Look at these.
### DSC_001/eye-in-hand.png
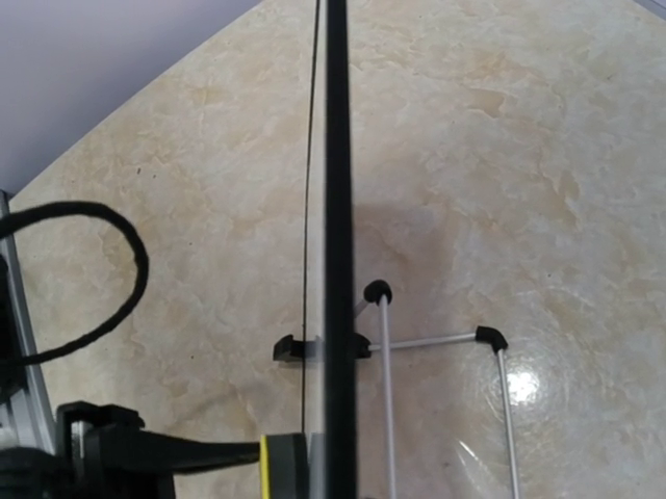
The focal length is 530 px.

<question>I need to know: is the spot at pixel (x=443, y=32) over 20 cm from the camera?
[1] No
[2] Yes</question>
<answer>2</answer>
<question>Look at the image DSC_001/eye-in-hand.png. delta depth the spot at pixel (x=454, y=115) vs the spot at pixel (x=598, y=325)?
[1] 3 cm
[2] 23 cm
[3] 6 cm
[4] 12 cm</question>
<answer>4</answer>
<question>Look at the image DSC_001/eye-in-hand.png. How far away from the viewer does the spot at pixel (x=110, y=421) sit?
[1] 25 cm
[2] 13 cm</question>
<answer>1</answer>
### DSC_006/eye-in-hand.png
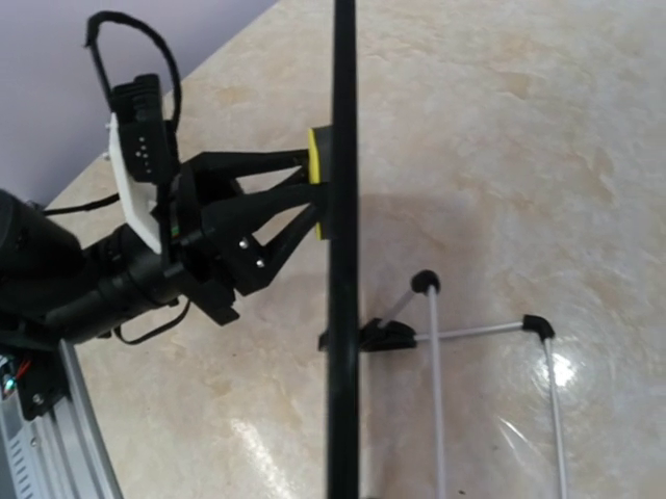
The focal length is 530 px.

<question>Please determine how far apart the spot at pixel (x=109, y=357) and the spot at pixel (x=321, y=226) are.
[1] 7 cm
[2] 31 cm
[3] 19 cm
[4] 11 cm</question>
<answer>2</answer>
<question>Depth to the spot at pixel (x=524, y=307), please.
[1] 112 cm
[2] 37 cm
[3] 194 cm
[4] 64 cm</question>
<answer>2</answer>
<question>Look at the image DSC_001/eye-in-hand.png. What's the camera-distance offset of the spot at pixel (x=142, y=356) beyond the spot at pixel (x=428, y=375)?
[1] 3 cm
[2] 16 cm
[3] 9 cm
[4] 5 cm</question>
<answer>3</answer>
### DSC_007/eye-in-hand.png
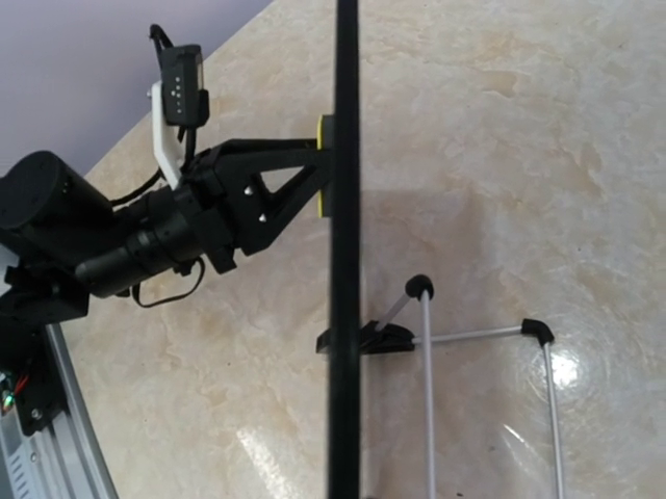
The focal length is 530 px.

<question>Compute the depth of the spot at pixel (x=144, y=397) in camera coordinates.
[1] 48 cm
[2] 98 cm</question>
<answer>1</answer>
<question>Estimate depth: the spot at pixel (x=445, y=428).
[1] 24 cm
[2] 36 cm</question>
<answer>2</answer>
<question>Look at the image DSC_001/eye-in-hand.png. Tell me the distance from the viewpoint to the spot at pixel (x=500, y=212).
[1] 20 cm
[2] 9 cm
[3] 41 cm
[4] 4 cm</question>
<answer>3</answer>
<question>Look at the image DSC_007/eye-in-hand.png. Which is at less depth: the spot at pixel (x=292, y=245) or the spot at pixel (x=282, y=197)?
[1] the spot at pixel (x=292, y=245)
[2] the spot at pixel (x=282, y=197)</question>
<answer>2</answer>
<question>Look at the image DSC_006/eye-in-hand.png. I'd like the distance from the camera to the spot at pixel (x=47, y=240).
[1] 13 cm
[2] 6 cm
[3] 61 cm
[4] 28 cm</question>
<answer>4</answer>
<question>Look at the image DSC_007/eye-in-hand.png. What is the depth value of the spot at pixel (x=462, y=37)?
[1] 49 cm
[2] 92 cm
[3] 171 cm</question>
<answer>1</answer>
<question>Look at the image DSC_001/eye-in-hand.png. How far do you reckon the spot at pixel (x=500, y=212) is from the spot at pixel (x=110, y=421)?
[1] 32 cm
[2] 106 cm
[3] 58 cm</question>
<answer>1</answer>
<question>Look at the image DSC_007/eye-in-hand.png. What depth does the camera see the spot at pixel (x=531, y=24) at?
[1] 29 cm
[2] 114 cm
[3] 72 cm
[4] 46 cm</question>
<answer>4</answer>
